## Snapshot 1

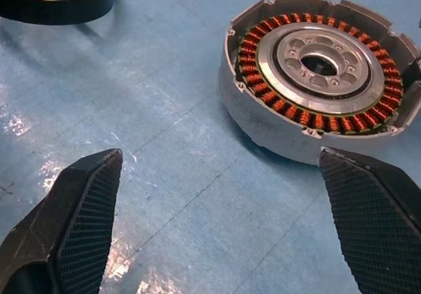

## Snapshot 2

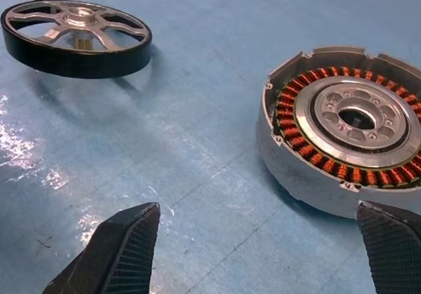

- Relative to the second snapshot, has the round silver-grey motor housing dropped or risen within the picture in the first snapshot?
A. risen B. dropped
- A
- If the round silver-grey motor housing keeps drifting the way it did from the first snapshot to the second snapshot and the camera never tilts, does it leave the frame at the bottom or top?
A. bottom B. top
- A
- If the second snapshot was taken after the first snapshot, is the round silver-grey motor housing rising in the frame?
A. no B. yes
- A
